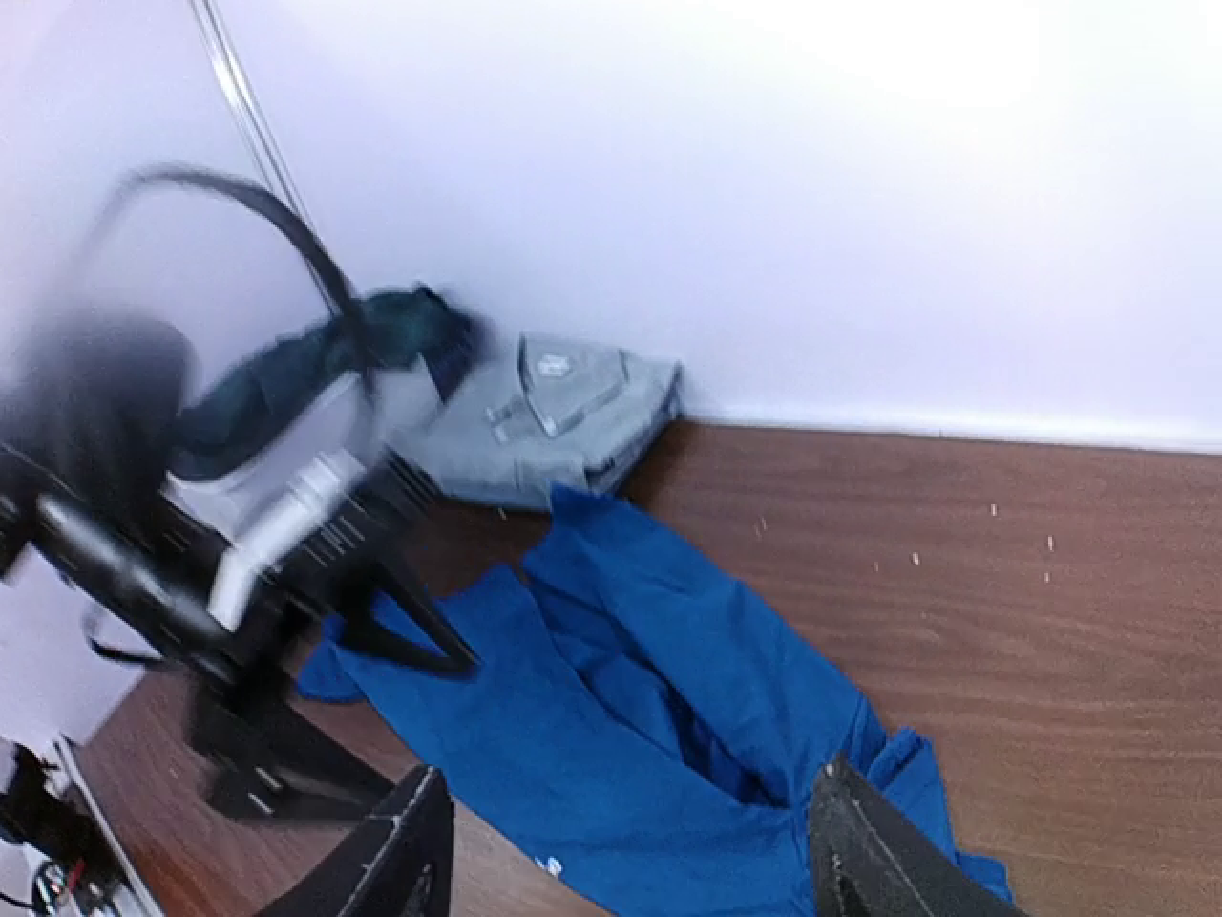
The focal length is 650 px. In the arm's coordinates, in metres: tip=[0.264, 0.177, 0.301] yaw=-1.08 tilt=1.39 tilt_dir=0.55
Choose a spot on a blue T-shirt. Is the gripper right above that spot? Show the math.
Blue T-shirt: pixel (650, 705)
Where the gripper would land: below the picture
Error right in the picture: about -0.063 m
Error up in the picture: about 0.191 m
Picture right, in the arm's axes = (cos(yaw), sin(yaw)) = (cos(-1.08), sin(-1.08)) = (0.471, -0.882)
Picture up, in the arm's axes = (-sin(yaw), cos(yaw)) = (0.882, 0.471)
Move = error right * picture right + error up * picture up = -0.063 * (0.471, -0.882) + 0.191 * (0.882, 0.471) = (0.139, 0.146) m
New position = tip + move = (0.264, 0.177) + (0.139, 0.146) = (0.403, 0.323) m
Distance to move = sqrt(0.139^2 + 0.146^2) = 0.202 m
Lined up (within 0.02 m)? 0.202 >= 0.02, so no
